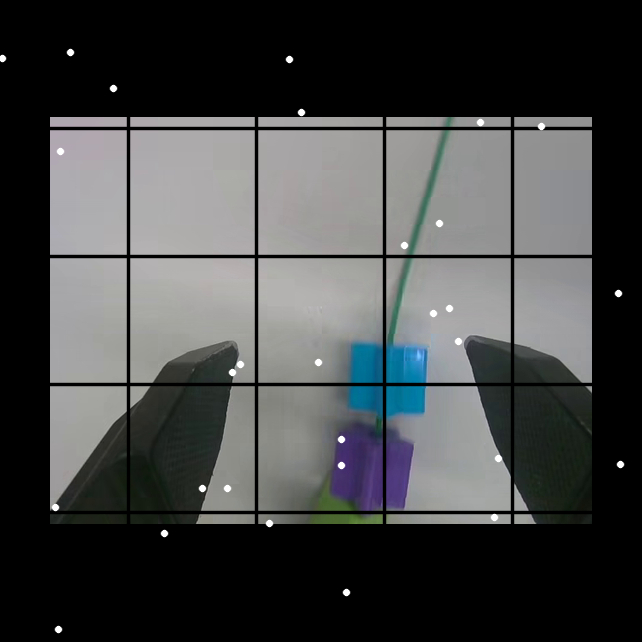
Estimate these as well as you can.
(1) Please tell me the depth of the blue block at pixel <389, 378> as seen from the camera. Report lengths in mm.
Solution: From where the picture was taken, the blue block at pixel <389, 378> is about 129 millimeters away.
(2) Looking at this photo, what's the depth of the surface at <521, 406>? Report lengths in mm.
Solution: In this image, the depth of the surface at <521, 406> is roughly 74 millimeters.
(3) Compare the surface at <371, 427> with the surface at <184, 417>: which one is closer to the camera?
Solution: In the depth comparison of the surface at <371, 427> and the surface at <184, 417>, the closer one is the surface at <184, 417>.
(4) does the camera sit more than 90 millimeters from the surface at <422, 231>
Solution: yes
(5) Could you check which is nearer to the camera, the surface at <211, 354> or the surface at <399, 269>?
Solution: In this photo, of the surface at <211, 354> and the surface at <399, 269>, the one closer to the camera is the surface at <211, 354>.
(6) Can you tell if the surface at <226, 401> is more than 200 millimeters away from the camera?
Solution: no
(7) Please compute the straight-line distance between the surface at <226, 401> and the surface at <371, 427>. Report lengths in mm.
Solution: A straight line from the surface at <226, 401> to the surface at <371, 427> would be 78 millimeters long.
